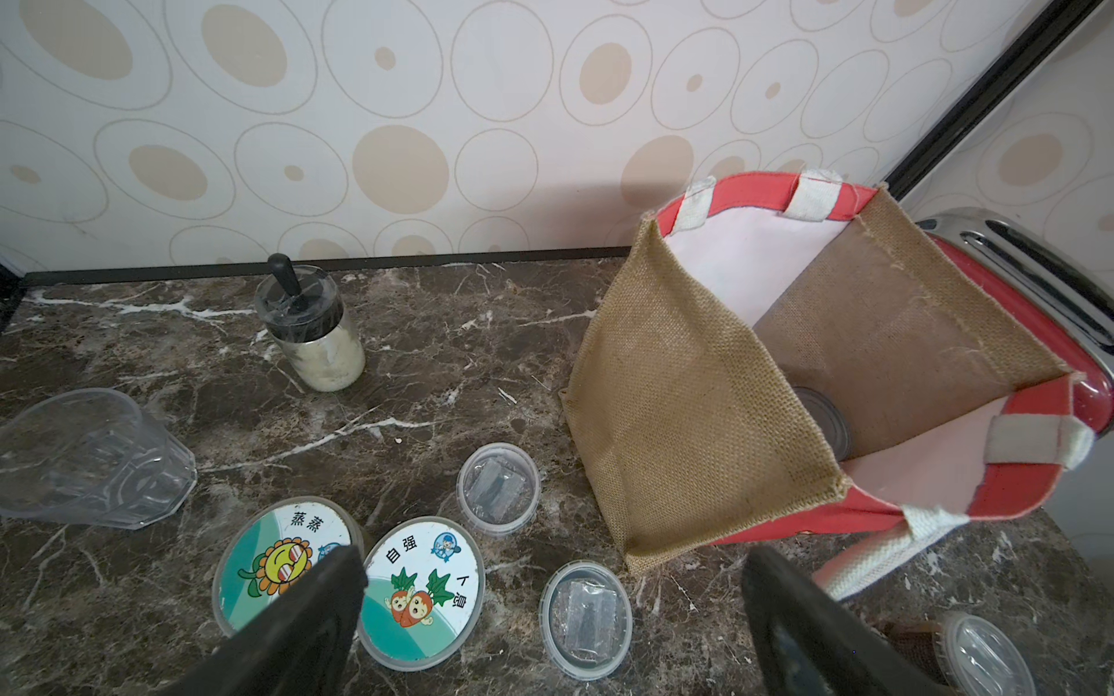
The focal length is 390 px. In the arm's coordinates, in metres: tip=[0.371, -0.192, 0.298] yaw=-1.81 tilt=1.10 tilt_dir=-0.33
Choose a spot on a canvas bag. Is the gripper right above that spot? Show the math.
Canvas bag: at (693, 423)
Going straight down, the gripper lands at: (491, 622)
Gap right in the image ≈ 0.110 m
Gap up in the image ≈ 0.094 m
Image right, in the arm's axes = (cos(yaw), sin(yaw)) = (cos(-1.81), sin(-1.81)) = (-0.237, -0.972)
Image up, in the arm's axes = (-sin(yaw), cos(yaw)) = (0.972, -0.237)
Move = gap right × image right + gap up × image up = 0.110 × (-0.237, -0.972) + 0.094 × (0.972, -0.237) = (0.065, -0.129) m
Goal = tip + move = (0.371, -0.192) + (0.065, -0.129) = (0.436, -0.321) m
Length of the move = √(0.065² + (-0.129)²) = 0.144 m
Lined up (within 0.02 m)? 0.144 ≥ 0.02, so no
